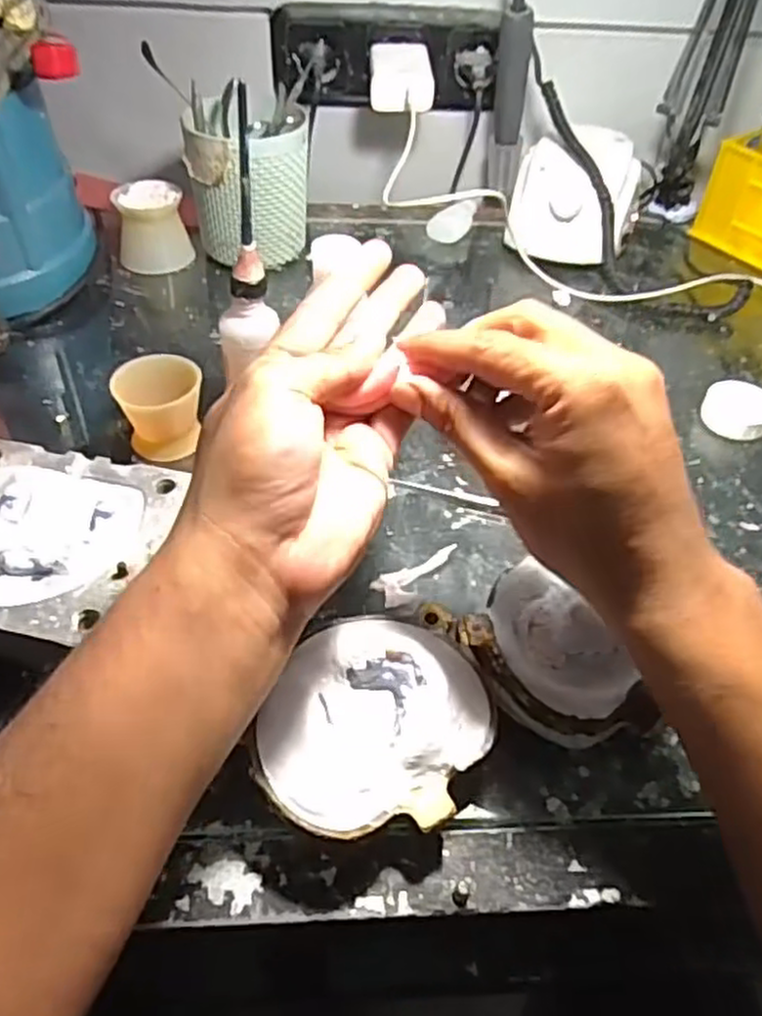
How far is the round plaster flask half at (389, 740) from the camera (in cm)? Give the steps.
Edges: (253, 727), (495, 727)
Actual span ≈ 10.6 cm
Span in pixels = 495 − 253 = 242 px
Focal length ≈ 730 px
Depth = focal length × actual span ÷ span in pixels = 730 × 10.6 ÷ 242 = 32.0 cm
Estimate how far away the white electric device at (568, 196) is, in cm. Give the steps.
Edges: (595, 125), (556, 264)
Actual span ≈ 13.0 cm
Span in pixels = √((595 − 556)² + (264 − 125)²) = 144 px
Depth = focal length × actual span ÷ span in pixels = 730 × 13.0 ÷ 144 = 65.9 cm
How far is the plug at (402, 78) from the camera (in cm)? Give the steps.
Edges: (402, 42), (402, 112)
Actual span ≈ 6.1 cm
Span in pixels = 112 − 42 = 70 px
Depth = focal length × actual span ÷ span in pixels = 730 × 6.1 ÷ 70 = 63.6 cm
